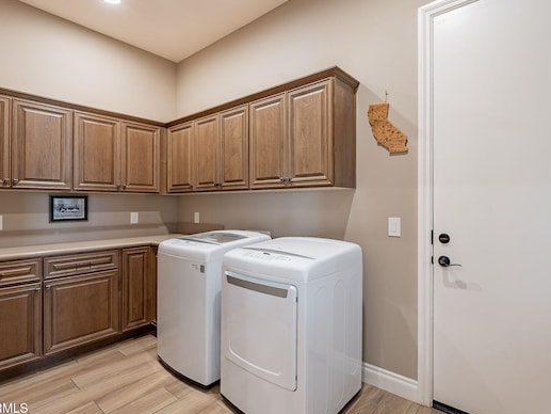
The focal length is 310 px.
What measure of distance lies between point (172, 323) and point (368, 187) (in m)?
1.77

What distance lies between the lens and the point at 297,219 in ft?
8.46

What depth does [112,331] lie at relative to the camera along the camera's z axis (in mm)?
2880

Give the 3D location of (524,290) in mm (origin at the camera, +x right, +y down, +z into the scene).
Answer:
(1332, 445, 1579)

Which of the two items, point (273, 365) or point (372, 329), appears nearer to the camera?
point (273, 365)

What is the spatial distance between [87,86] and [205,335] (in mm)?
2715

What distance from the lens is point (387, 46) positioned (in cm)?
205

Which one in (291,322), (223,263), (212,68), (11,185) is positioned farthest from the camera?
(212,68)

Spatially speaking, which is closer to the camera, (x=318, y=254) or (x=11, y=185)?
(x=318, y=254)

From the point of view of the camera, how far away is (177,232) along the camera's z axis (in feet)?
12.9

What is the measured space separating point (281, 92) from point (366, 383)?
217cm

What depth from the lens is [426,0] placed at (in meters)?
1.87

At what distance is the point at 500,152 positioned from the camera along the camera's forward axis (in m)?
1.64

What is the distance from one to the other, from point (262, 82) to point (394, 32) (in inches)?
49.4

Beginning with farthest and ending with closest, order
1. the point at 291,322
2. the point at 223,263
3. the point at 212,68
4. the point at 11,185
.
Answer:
1. the point at 212,68
2. the point at 11,185
3. the point at 223,263
4. the point at 291,322

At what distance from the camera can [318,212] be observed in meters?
2.45

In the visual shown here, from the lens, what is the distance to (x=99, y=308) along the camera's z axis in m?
2.81

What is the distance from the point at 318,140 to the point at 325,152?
0.10 m

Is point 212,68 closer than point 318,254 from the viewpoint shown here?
No

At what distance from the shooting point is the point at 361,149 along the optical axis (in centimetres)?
218

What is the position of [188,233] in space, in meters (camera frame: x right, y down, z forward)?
(-1.03, 0.31, 3.75)

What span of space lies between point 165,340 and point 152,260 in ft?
2.99

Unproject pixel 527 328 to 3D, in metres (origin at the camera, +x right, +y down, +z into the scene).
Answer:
(1.34, 0.64, 1.57)
